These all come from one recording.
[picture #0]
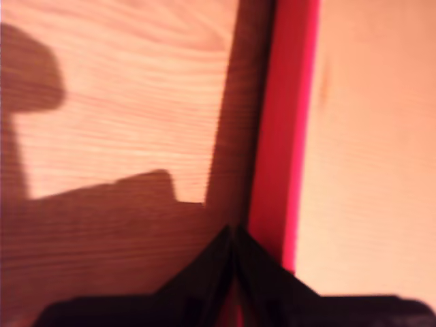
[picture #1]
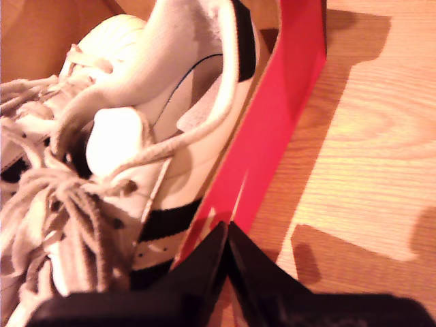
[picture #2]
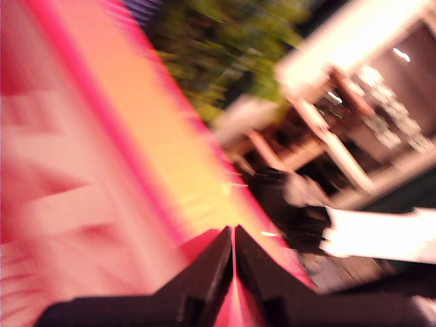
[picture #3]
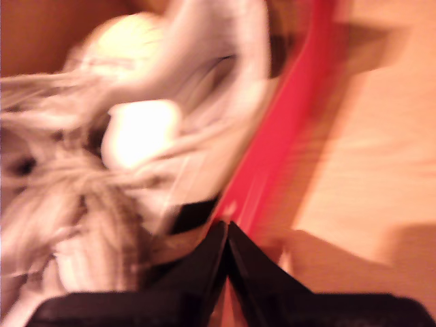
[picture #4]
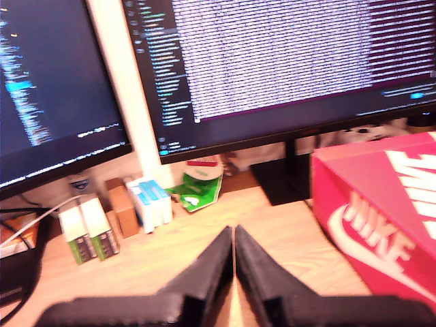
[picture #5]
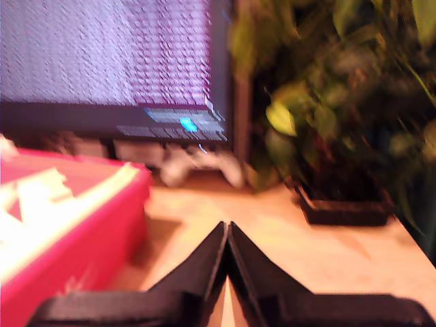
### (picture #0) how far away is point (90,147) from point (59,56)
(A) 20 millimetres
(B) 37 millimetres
B

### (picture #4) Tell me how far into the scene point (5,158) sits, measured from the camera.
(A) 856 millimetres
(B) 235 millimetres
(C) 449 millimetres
C

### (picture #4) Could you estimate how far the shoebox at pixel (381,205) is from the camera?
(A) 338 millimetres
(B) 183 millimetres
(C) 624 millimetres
A

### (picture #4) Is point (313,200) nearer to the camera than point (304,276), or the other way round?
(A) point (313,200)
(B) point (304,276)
B

